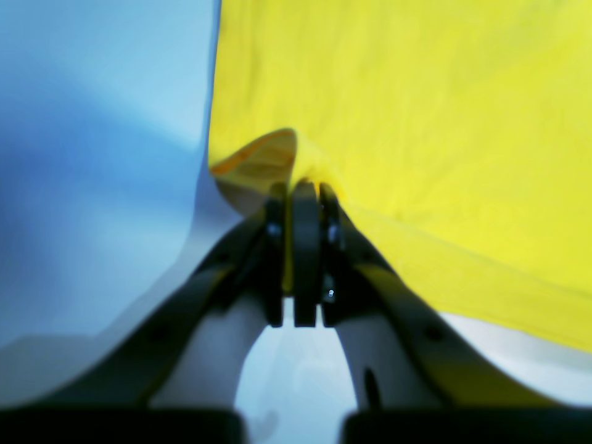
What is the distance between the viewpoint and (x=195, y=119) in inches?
7.80

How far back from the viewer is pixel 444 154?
21.0 centimetres

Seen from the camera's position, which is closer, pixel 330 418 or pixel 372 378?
pixel 372 378

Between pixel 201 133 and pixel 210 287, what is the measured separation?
14.4 centimetres

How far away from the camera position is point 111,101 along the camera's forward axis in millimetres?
192

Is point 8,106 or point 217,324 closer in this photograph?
point 217,324

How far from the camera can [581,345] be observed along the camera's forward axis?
22.4cm

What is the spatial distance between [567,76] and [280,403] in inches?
11.33

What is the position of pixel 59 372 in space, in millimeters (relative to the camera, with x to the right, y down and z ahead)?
(-125, 79, 175)

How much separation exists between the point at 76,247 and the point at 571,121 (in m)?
0.325

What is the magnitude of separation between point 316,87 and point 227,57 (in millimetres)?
57

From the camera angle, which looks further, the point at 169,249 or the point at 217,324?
the point at 169,249

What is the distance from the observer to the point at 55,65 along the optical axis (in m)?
0.189

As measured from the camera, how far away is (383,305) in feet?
0.228

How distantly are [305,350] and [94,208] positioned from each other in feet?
0.471

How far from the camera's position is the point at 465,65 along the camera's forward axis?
0.711 ft

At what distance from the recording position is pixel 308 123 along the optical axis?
19.8 cm

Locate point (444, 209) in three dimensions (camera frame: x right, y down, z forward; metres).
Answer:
(0.092, -0.008, 0.208)

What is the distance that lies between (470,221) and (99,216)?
221 mm

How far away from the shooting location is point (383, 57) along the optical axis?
20.9 cm

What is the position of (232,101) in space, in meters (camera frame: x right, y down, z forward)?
(-0.037, -0.071, 0.199)
